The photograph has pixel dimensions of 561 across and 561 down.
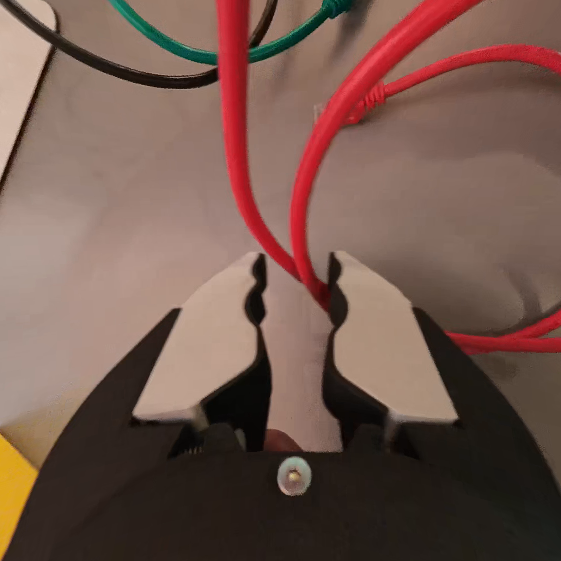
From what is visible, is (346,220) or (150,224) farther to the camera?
(150,224)

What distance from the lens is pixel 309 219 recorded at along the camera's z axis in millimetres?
172

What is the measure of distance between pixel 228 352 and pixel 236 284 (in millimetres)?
32

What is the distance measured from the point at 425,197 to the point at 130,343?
0.220m

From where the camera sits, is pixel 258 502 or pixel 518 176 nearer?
pixel 258 502

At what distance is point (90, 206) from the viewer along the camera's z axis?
23.5cm

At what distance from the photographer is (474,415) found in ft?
0.196

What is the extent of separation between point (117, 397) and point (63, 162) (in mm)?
259

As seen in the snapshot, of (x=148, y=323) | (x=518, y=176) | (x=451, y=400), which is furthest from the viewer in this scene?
(x=148, y=323)

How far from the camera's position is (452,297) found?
0.144 m

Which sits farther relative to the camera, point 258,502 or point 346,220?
point 346,220

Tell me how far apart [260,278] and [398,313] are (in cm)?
5.9

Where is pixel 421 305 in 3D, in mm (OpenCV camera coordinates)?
(77, 14, 149)

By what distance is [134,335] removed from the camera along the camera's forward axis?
216 millimetres

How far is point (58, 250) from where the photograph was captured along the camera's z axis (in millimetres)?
246

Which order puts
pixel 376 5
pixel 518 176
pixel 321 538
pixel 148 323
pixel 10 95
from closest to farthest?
pixel 321 538
pixel 518 176
pixel 376 5
pixel 148 323
pixel 10 95

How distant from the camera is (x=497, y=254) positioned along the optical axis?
13.7 cm

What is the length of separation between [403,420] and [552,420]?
0.128m

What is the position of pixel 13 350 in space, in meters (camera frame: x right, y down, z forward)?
(-0.229, 0.060, 0.261)

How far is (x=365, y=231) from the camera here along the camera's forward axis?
161 mm

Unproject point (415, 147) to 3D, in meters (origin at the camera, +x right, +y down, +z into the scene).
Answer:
(0.075, -0.074, 0.152)

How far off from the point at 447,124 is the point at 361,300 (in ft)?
0.401

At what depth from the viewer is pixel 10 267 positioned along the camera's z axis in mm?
266
